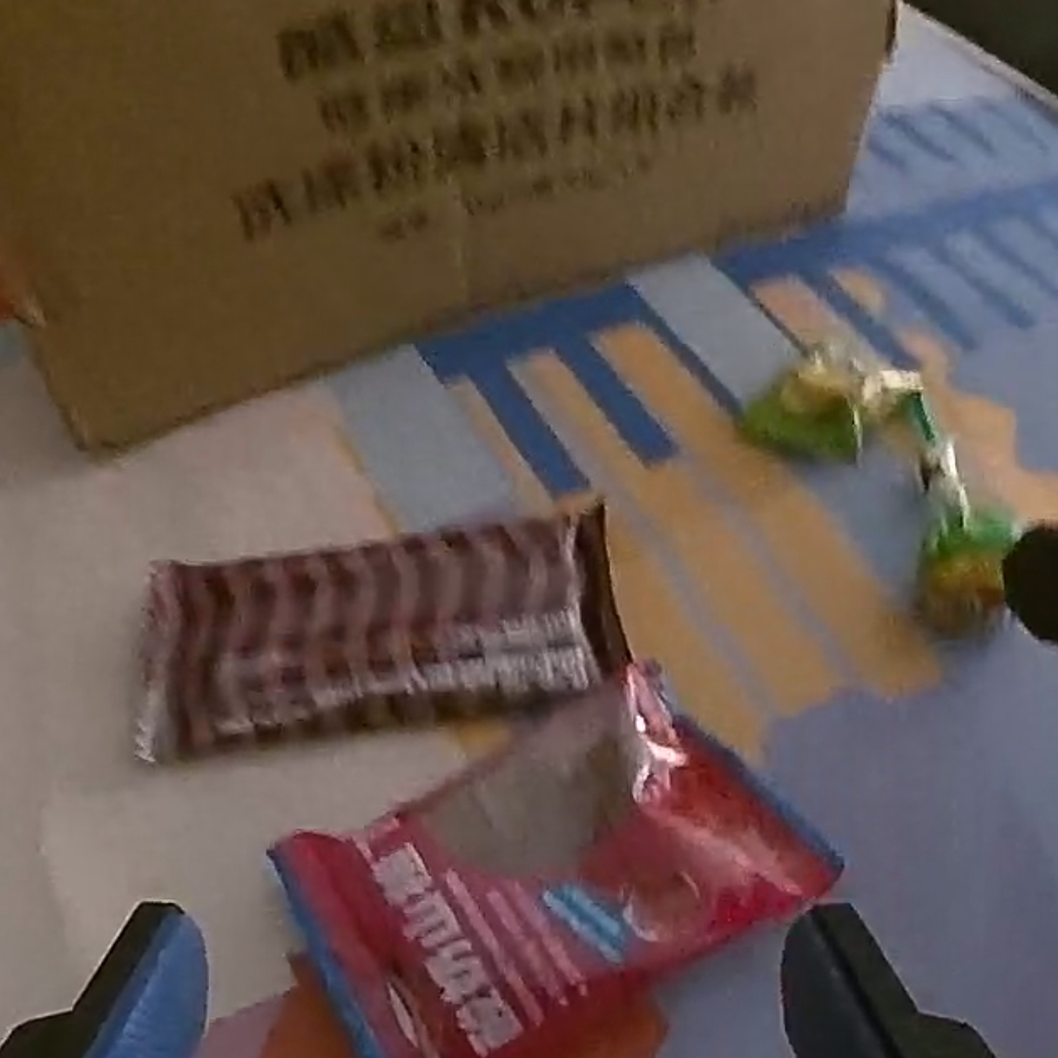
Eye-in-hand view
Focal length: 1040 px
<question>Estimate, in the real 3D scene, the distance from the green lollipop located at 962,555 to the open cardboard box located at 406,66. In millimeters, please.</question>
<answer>roughly 148mm</answer>
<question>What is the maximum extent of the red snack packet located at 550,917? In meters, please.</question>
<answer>roughly 0.079m</answer>
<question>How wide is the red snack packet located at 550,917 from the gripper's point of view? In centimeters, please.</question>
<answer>roughly 4.7cm</answer>
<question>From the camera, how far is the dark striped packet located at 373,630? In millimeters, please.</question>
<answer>roughly 198mm</answer>
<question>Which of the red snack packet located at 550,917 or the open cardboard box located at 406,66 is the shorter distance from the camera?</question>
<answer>the red snack packet</answer>
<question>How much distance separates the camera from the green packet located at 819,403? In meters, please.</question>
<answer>roughly 0.220m</answer>
